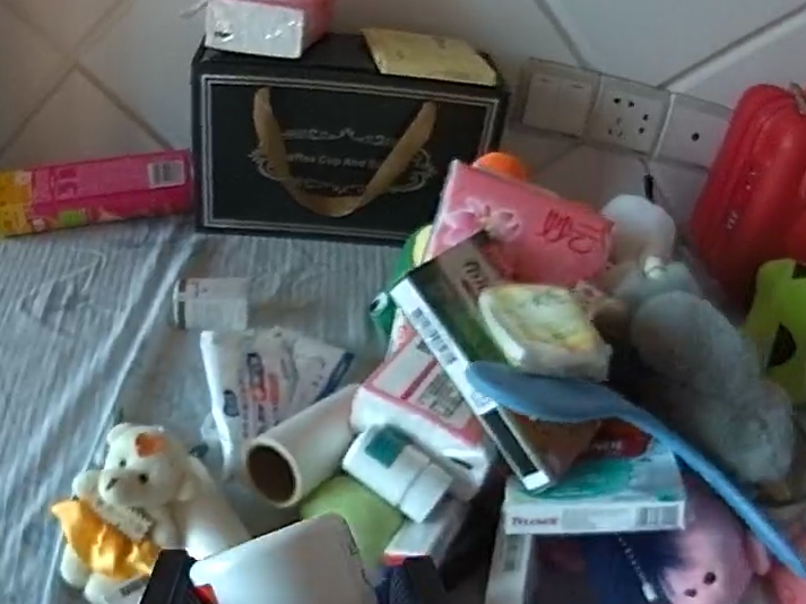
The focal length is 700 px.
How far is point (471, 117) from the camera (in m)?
0.570
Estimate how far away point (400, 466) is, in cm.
39.5
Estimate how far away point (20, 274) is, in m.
0.623
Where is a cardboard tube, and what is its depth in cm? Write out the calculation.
Location: (289, 458)
Endpoints: (251, 486), (351, 428)
Size in pixels = sqrt((351 - 251)**2 + (486 - 428)**2) = 116 px
Actual size ~ 7.2 cm
Depth = focal length * actual size / size in pixels = 700 * 7.2 / 116 = 43.4 cm
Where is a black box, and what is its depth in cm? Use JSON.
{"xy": [327, 111], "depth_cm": 57.5}
